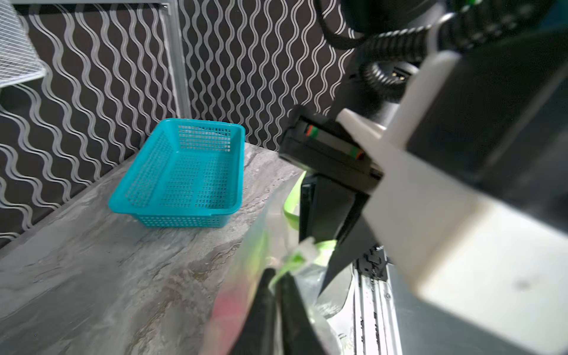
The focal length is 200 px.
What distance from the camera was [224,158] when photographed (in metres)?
0.717

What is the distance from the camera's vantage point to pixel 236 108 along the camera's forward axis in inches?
31.16

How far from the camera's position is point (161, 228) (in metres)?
0.490

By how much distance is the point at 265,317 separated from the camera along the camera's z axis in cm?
6.5

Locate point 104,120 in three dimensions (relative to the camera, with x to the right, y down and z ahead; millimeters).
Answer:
(-496, -128, 556)

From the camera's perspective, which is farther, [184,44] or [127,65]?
[184,44]

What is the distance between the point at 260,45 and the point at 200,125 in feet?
1.032

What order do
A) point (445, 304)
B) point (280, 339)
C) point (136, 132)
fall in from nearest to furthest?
1. point (445, 304)
2. point (280, 339)
3. point (136, 132)

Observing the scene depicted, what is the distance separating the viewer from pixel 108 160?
592 mm

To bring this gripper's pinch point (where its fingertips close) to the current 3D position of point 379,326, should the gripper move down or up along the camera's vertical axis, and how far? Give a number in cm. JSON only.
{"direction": "down", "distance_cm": 25.6}

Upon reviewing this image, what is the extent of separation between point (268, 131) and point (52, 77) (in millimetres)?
582

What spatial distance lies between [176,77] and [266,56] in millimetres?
381

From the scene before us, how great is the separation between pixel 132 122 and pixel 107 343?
1.818ft

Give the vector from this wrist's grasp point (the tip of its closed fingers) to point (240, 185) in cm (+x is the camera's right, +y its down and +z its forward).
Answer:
(-10.0, -1.4, 40.2)

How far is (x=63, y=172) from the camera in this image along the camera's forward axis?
48.8 cm

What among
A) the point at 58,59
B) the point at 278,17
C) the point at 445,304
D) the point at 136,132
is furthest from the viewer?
the point at 136,132

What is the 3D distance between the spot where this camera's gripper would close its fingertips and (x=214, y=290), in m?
0.388

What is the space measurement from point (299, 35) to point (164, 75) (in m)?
0.506

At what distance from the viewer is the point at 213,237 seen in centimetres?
49.4

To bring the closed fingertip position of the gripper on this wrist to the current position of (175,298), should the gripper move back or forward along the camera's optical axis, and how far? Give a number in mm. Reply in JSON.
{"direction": "forward", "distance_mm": 294}

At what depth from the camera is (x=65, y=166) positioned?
49.1cm

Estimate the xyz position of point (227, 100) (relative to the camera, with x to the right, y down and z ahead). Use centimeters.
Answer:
(-21.3, -25.6, 78.7)

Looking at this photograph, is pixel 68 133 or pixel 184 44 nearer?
pixel 68 133

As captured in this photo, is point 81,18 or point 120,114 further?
point 120,114

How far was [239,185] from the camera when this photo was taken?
49.7 cm

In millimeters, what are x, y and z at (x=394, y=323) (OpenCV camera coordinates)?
(242, 307, 420)

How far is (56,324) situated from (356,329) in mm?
541
